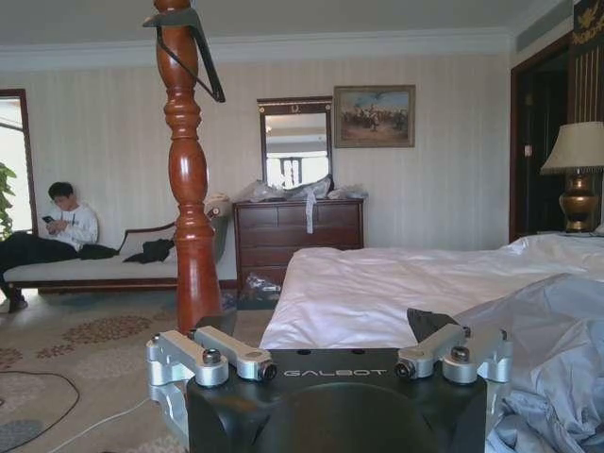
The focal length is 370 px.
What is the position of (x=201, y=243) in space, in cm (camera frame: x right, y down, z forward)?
(-21.4, 2.4, 78.4)

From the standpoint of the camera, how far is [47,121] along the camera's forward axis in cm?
380.1

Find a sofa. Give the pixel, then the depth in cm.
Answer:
(105, 269), 318.4 cm

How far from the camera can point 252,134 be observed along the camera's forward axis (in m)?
3.772

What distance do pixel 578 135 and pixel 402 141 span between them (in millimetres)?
1609

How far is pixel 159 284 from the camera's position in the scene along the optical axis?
3.158 metres

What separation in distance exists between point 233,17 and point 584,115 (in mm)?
2954

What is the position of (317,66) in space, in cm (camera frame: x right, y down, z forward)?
(14.3, -165.3, 371.3)

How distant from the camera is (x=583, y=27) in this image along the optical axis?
8.787 feet

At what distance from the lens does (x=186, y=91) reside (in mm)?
764

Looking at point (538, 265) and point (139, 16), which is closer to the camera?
point (538, 265)

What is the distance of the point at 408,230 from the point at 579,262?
2479 millimetres

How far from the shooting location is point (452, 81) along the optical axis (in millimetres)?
3706

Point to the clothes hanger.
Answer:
(209, 64)

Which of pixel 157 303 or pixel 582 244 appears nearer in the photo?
pixel 582 244

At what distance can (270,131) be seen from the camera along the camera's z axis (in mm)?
3720

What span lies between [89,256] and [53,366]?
171.2 cm

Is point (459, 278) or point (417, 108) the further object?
point (417, 108)

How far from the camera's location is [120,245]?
3888 millimetres
